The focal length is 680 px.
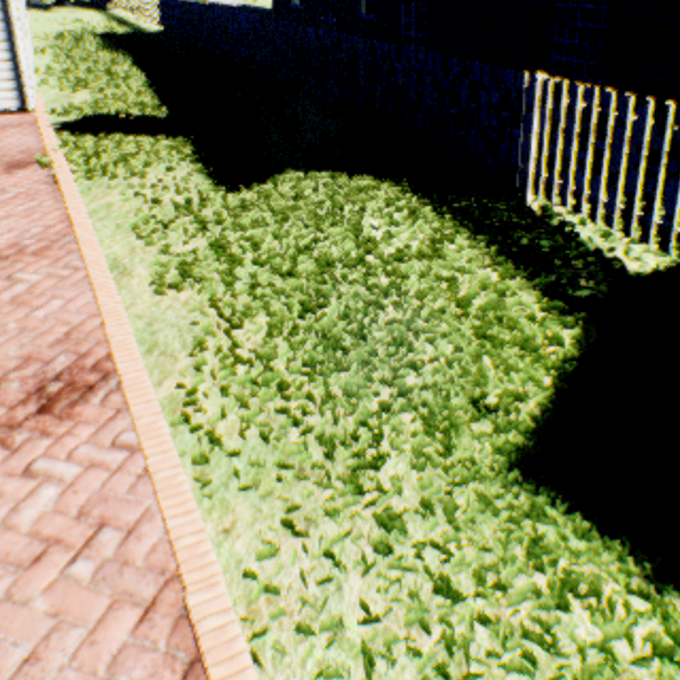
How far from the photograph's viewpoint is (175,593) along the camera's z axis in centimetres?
345

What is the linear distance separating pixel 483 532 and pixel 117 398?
2443 mm

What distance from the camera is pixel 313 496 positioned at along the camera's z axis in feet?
13.2

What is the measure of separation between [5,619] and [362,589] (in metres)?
1.64

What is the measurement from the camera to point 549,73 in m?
10.5

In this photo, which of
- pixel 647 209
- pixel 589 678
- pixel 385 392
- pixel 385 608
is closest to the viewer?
pixel 589 678

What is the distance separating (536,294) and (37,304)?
13.4 ft

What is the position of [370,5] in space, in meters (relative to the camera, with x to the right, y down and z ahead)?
(0.80, -8.55, 16.18)

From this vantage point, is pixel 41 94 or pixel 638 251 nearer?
pixel 638 251

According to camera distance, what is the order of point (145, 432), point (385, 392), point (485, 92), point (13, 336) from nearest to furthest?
point (145, 432), point (385, 392), point (13, 336), point (485, 92)

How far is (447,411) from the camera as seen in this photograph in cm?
453

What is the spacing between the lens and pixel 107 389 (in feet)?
15.4

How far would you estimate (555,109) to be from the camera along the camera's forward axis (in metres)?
6.37

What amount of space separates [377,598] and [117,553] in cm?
130

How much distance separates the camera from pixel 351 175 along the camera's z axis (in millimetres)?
7886

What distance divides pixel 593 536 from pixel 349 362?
1.89m

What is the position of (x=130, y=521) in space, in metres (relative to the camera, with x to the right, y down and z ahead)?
(-1.10, 0.92, 3.78)

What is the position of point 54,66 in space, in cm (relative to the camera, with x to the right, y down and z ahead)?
(-724, -692, 1624)

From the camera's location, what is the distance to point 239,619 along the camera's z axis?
343 cm

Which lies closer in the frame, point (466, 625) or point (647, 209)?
point (466, 625)

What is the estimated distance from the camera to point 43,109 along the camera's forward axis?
38.3 feet

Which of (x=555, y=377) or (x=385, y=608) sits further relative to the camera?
(x=555, y=377)

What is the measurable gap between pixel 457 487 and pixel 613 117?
12.3 ft
